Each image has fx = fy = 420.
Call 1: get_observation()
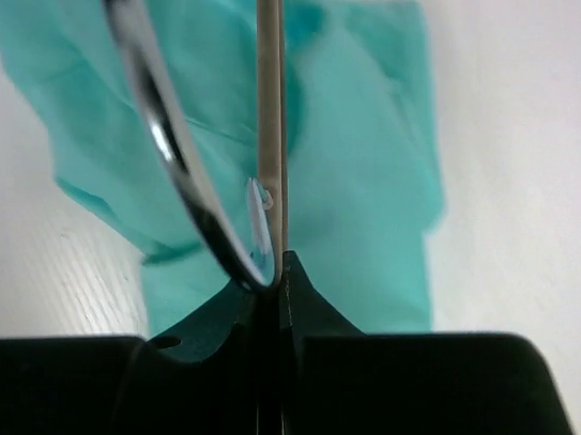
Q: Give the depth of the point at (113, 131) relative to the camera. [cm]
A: About 21.9 cm.
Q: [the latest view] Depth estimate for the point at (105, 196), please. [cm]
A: About 22.7 cm.
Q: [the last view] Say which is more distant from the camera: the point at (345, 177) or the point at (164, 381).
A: The point at (345, 177).
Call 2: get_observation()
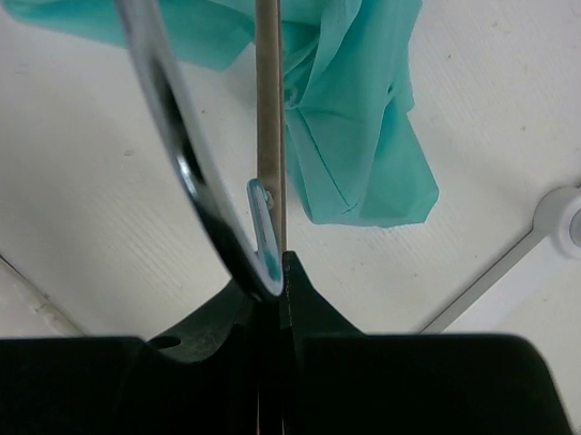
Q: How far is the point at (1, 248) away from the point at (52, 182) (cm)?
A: About 6.0 cm.
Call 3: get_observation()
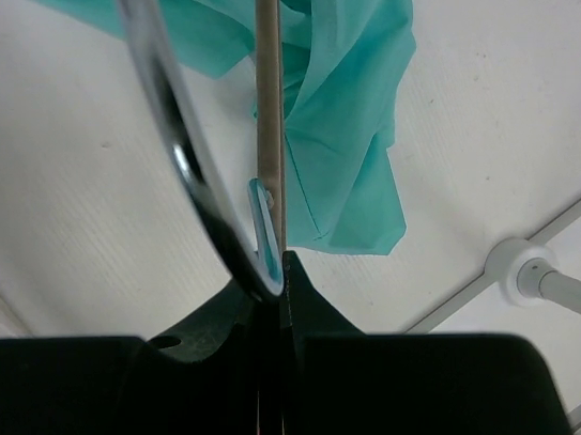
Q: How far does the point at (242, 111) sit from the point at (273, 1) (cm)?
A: About 17.6 cm.
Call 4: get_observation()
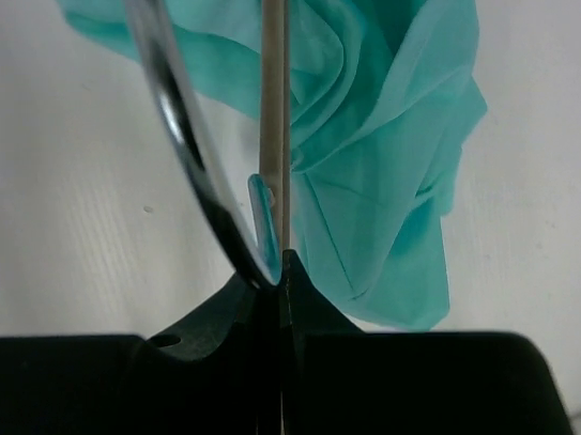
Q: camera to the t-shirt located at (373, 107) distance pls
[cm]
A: About 22.3 cm.
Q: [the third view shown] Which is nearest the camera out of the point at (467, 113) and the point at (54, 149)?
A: The point at (54, 149).
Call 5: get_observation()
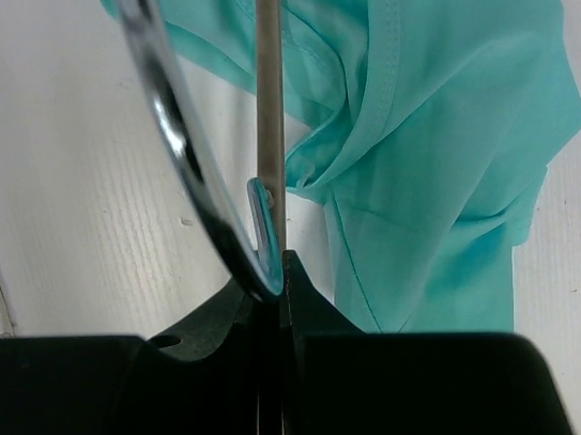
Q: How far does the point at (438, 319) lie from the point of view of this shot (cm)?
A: About 26.6 cm.
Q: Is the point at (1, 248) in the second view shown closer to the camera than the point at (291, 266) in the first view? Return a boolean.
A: False
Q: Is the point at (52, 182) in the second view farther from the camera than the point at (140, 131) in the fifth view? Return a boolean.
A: True
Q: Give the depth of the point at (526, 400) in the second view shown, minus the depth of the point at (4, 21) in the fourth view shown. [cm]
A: -21.2 cm.
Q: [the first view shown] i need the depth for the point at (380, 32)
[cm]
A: About 27.9 cm.
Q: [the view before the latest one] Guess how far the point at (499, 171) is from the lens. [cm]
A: About 31.0 cm.
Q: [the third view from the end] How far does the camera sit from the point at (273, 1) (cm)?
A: About 12.9 cm.
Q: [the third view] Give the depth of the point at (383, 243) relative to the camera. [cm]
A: About 33.3 cm.
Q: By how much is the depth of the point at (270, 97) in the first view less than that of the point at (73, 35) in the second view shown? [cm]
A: 14.6 cm.
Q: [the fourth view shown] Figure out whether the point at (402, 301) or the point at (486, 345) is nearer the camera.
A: The point at (486, 345).
